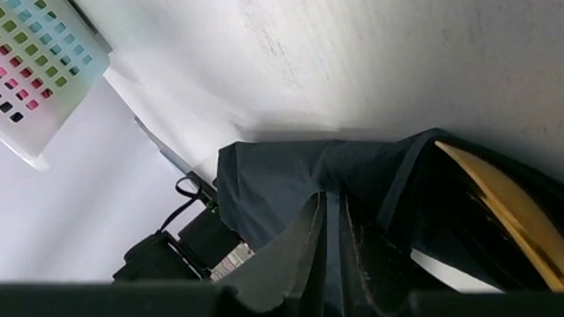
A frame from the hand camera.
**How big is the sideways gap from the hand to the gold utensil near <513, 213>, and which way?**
Right 33 millimetres.

